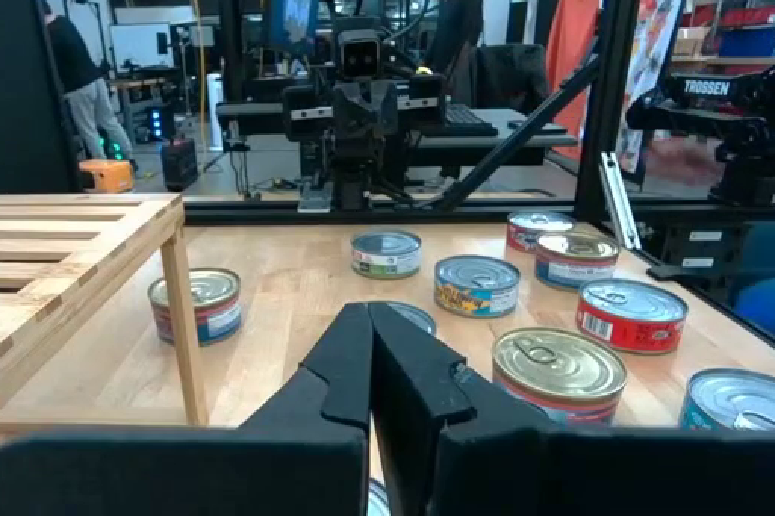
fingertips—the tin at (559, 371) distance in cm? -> 27.0
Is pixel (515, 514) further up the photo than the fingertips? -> no
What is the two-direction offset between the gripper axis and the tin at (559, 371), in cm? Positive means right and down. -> [14.7, 13.3]
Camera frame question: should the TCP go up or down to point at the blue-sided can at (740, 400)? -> down
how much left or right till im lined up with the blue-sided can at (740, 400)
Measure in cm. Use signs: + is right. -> 25.8
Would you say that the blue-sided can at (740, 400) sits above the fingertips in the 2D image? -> no
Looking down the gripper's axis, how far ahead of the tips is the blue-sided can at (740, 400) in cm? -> 16.4
